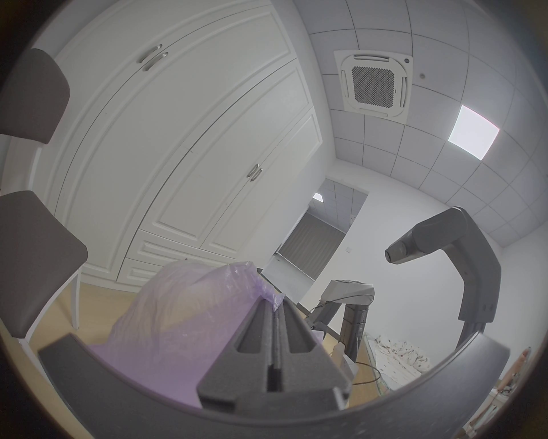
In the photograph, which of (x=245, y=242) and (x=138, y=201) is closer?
(x=138, y=201)

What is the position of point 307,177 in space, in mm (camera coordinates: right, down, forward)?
(589, -729, 2487)

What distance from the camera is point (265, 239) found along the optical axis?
2429 mm

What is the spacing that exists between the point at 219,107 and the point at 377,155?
268.1cm

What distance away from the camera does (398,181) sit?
2203 millimetres

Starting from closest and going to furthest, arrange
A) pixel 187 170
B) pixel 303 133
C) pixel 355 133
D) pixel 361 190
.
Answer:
pixel 187 170 → pixel 303 133 → pixel 355 133 → pixel 361 190

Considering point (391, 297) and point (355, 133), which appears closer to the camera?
point (391, 297)

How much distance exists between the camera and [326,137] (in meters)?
2.323

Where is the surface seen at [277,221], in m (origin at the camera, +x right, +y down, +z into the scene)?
(0.065, 0.023, 2.452)

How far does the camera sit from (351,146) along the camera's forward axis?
2408mm

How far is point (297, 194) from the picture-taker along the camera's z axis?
8.177ft

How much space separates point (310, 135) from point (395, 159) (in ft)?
6.175

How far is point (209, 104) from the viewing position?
526 mm

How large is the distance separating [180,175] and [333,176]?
2.921 meters

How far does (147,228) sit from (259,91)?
2.980ft

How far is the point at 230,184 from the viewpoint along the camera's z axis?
83.5cm

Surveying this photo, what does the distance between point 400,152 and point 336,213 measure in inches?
150.27

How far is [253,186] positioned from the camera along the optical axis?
0.972 m

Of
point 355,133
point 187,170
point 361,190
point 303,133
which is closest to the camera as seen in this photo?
point 187,170

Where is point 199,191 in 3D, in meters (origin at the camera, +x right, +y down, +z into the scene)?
(-0.387, -0.147, 0.713)

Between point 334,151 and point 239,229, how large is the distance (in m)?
2.730

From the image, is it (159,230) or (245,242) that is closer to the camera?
(159,230)

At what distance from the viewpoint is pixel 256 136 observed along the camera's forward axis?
31.31 inches
